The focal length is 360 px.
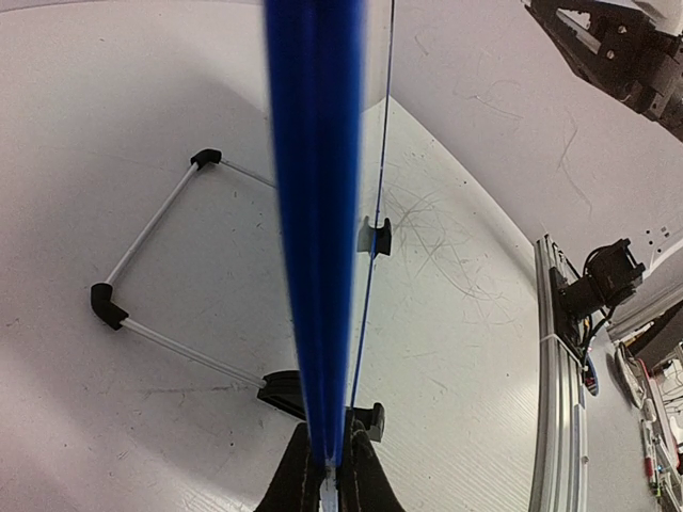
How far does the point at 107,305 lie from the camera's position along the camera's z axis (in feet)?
0.512

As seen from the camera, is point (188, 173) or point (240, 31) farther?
point (240, 31)

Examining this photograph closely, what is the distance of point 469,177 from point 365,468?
0.637 metres

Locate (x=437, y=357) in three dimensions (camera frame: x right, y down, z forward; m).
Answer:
(0.089, 0.092, 0.292)

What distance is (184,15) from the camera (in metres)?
0.392

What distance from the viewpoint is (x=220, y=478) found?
14.6 centimetres

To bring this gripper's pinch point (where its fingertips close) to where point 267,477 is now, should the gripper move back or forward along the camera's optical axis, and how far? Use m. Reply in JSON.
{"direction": "forward", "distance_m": 0.066}

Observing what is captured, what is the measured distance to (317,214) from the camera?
0.038 m

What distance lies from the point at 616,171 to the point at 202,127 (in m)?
0.707

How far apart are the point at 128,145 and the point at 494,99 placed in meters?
0.613

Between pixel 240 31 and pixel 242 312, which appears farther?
pixel 240 31

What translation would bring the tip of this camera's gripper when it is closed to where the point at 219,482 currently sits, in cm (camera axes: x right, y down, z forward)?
(-5.5, 6.1, 5.1)

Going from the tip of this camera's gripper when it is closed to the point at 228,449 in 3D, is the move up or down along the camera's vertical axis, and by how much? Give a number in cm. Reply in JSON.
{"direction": "down", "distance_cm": 4.9}

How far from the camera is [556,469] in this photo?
278 mm

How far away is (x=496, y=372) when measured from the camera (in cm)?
33.1

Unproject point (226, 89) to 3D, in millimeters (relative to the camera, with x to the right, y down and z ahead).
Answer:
(-110, -166, 342)

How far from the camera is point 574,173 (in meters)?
0.585

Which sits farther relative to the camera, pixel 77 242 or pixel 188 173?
pixel 188 173

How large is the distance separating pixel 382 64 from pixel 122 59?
1.685ft

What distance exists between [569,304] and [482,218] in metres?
0.207

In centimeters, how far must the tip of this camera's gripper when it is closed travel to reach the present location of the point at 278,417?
10.4

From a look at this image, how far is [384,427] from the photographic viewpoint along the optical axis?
21.4cm

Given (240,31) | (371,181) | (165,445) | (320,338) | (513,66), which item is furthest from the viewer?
(513,66)

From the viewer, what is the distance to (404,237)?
1.217ft

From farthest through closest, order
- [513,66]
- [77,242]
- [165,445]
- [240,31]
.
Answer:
[513,66]
[240,31]
[77,242]
[165,445]

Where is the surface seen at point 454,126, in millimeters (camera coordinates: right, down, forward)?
(233, -236, 645)

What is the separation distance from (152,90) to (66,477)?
0.976ft
